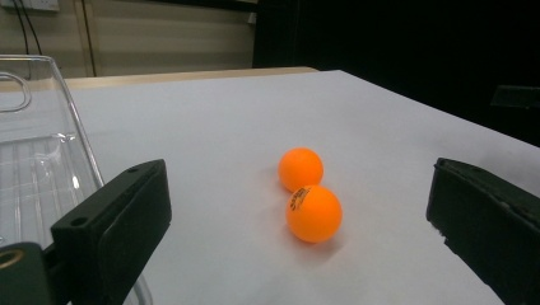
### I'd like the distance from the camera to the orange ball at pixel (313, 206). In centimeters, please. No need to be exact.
18 centimeters

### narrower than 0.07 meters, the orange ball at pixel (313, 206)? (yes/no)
yes

